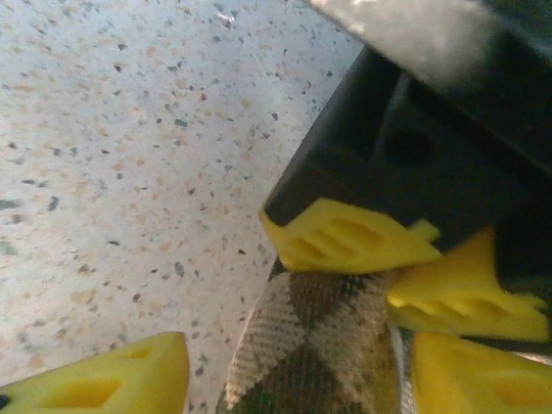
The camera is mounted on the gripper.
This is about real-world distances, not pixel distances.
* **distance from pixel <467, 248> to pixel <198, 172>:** 3 inches
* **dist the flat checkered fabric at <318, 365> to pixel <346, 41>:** 6 inches
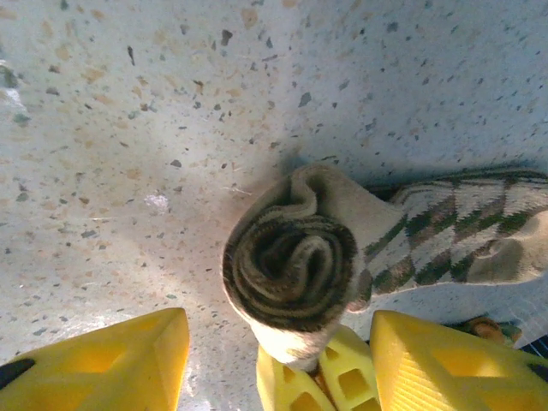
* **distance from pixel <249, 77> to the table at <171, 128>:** 1 inch
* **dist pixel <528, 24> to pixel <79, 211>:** 6 inches
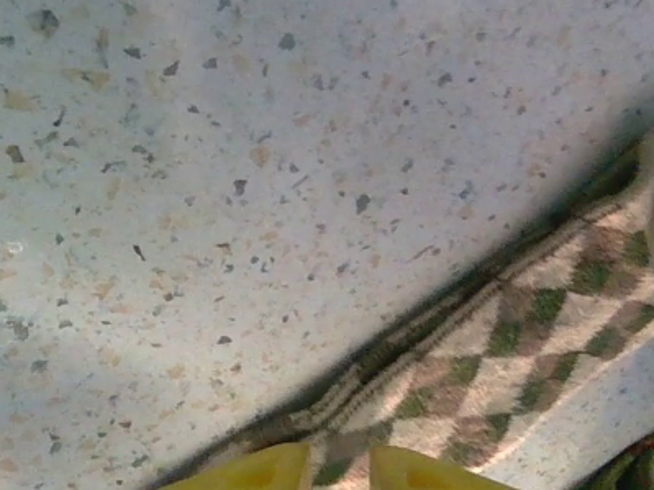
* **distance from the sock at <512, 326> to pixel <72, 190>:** 4 inches
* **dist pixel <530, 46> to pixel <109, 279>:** 4 inches
